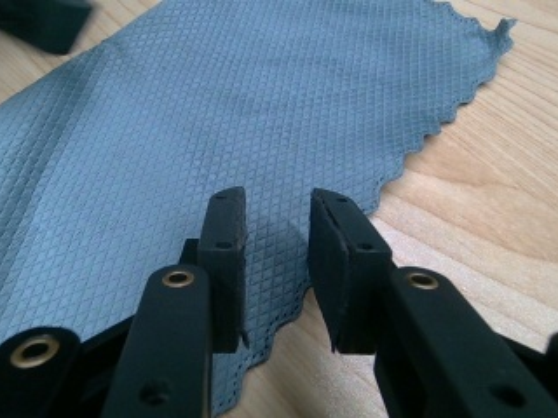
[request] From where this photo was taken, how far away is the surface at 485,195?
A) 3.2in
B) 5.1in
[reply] B) 5.1in
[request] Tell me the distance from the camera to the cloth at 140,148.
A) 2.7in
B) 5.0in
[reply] B) 5.0in
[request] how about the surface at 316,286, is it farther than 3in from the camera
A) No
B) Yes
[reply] B) Yes
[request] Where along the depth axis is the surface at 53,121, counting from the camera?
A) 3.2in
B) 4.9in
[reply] B) 4.9in
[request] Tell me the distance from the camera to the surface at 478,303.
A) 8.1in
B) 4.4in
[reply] B) 4.4in
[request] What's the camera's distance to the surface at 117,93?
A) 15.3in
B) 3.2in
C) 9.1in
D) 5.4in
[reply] D) 5.4in
